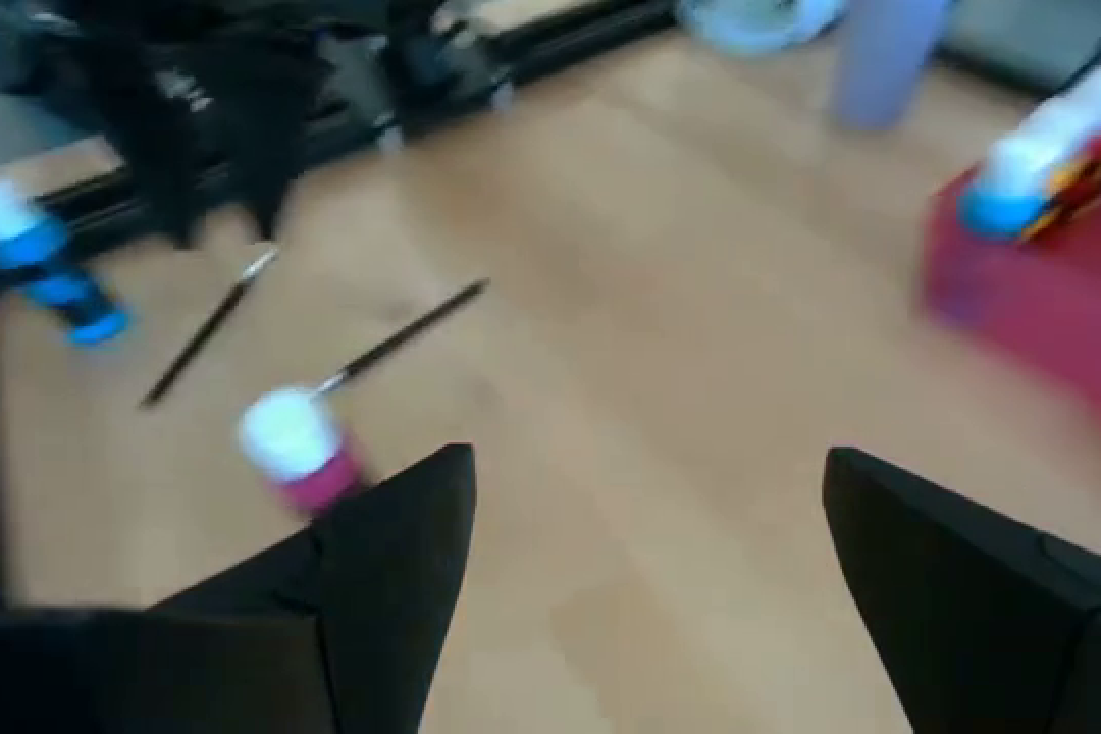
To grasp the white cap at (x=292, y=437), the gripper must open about thirty-two millimetres.
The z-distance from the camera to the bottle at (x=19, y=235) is three hundred fifty-seven millimetres.
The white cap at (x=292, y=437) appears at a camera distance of two hundred thirty-three millimetres.
